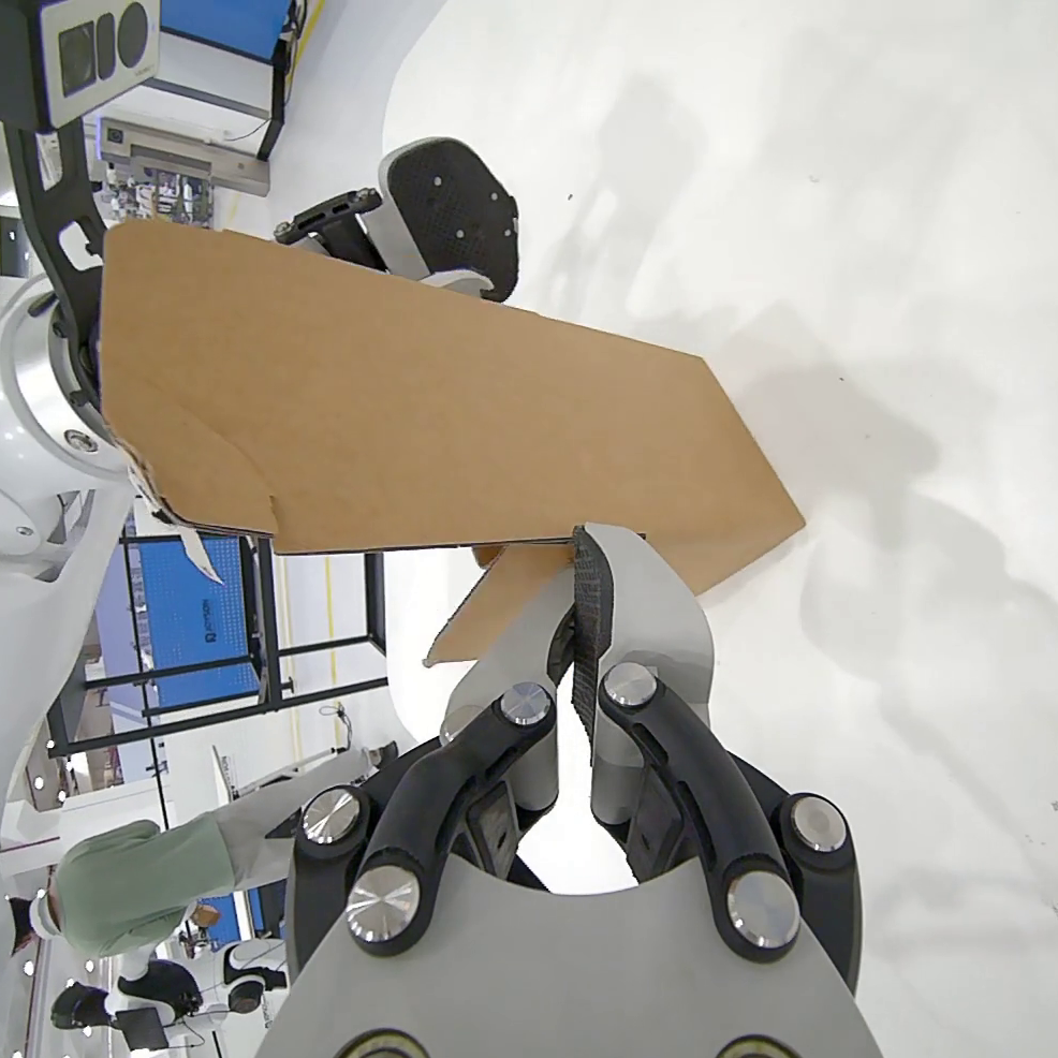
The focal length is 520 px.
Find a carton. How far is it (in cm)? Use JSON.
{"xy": [424, 416], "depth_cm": 11.5}
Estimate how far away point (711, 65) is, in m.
0.185
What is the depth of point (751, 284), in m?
0.183
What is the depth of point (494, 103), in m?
0.299
